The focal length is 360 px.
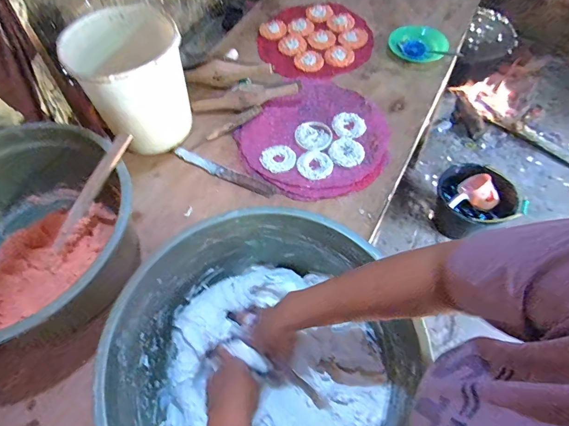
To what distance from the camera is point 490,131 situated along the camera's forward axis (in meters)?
2.094

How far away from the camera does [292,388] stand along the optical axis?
0.564 m

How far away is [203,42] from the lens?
1.163 meters

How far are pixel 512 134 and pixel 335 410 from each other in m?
2.088

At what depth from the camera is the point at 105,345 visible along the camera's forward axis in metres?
0.453

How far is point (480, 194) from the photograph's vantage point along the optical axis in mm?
1632

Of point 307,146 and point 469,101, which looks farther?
point 469,101

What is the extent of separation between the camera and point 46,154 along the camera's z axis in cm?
71.4

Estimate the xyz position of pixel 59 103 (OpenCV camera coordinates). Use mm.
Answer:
(-477, -232, 730)

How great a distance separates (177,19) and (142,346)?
1027 mm

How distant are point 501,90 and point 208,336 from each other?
2.220 metres

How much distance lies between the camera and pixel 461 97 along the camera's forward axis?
2.057 meters

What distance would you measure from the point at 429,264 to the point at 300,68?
78.8 cm

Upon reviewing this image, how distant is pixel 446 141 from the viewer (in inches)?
81.13

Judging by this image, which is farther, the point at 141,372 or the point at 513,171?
the point at 513,171

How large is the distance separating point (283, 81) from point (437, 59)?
1.374 ft

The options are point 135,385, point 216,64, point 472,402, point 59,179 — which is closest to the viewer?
point 472,402

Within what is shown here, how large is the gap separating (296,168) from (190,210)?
25.5 centimetres

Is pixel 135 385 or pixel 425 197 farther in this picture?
pixel 425 197

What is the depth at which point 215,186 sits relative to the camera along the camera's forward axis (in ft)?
2.658

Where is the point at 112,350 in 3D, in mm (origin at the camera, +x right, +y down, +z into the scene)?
(-223, 177, 460)

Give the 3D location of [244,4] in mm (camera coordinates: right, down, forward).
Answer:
(-156, -807, 1355)

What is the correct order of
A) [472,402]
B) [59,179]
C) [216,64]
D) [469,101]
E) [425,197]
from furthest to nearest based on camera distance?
[469,101]
[425,197]
[216,64]
[59,179]
[472,402]
